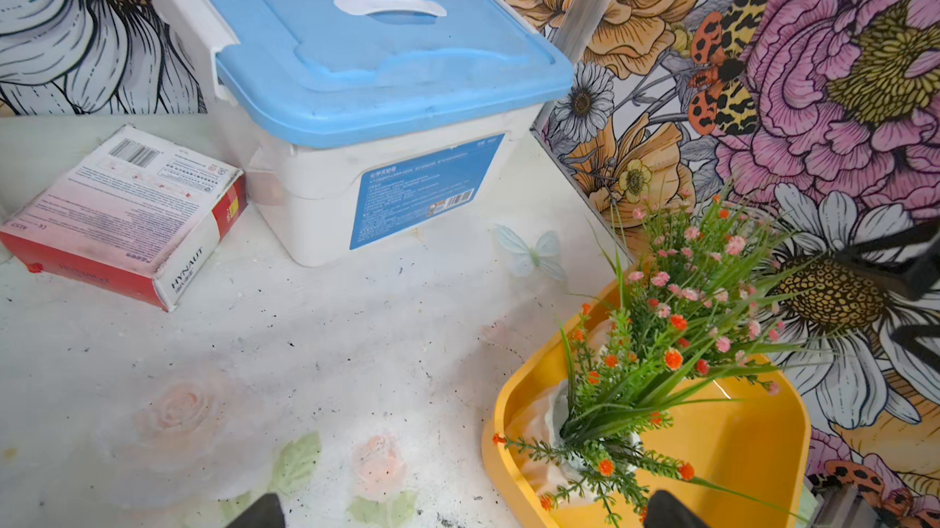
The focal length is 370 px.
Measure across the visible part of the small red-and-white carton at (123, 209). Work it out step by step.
True size ≈ 13.6 cm
Opposite edges: (94, 284), (153, 136)
Size in pixels = √((153 − 94)² + (284 − 136)²) = 159 px
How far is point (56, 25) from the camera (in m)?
0.335
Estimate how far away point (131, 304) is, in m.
0.298
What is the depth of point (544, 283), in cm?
48.0
